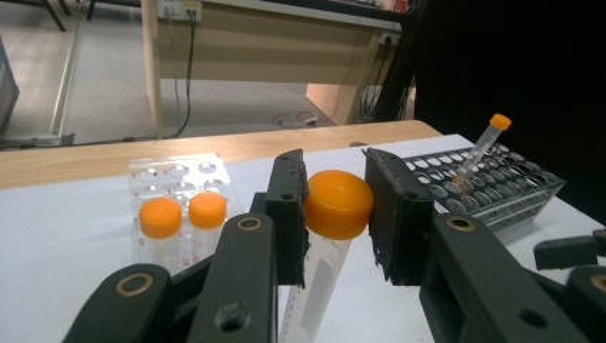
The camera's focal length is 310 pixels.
Q: How far from the camera would you say pixel (339, 176) is, in centimeters? Leave out the unit.
A: 10.5
Q: Which of these two is further from the camera: pixel (598, 109), pixel (413, 83)?
A: pixel (413, 83)
Q: How far off is pixel (153, 327) from whoever took this picture, in centimeters? Leave out the unit.
A: 5.0
Q: Could you estimate how far pixel (583, 155) is from the camera, in centimeters? Leave out the unit.
A: 90.5
Q: Compare the depth of pixel (550, 155) and pixel (203, 127); which is closer to the camera?
A: pixel (550, 155)
Q: need distance pixel (550, 155) to pixel (598, 109)
[centimeters] Leave out the unit.
A: 17.6
Q: Estimate, in the real 3D scene, the distance from pixel (203, 127) to pixel (413, 83). [centimeters] Leave out the unit.
A: 116.4
